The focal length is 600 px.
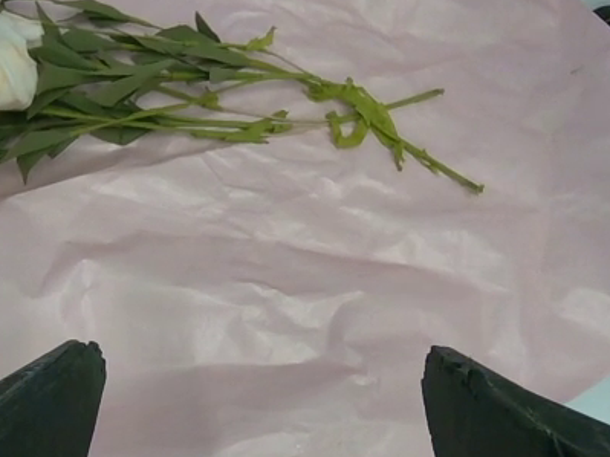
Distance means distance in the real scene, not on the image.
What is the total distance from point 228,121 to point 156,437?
0.211 metres

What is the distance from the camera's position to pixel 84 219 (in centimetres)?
34.5

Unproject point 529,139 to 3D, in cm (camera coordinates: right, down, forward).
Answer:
(17.8, -6.9, 49.2)

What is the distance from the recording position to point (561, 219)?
18.44 inches

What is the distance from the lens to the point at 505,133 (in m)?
0.488

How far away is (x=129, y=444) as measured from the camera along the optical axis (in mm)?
302

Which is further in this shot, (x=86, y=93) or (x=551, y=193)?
(x=551, y=193)

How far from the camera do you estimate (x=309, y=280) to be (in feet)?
1.246

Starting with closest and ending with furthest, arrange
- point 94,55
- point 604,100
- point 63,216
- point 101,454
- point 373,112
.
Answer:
point 101,454 < point 63,216 < point 94,55 < point 373,112 < point 604,100

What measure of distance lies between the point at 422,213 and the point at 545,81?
0.179m

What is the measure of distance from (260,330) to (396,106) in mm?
211

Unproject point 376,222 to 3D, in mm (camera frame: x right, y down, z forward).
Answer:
(49, -4, 420)

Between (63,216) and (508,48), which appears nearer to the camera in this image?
(63,216)

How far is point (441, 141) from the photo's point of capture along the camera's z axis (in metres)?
0.466

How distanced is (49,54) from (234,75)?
12.3cm

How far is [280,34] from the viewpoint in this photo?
0.454 meters

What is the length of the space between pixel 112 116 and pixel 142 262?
0.307 feet

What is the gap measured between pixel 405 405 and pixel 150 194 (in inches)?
7.97

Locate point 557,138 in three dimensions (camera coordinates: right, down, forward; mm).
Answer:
(202, -71, 498)

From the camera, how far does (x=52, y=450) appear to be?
0.356 feet

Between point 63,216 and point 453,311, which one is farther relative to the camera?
point 453,311

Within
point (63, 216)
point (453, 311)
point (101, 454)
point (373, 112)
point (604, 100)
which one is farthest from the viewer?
point (604, 100)

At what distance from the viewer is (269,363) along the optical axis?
345 mm
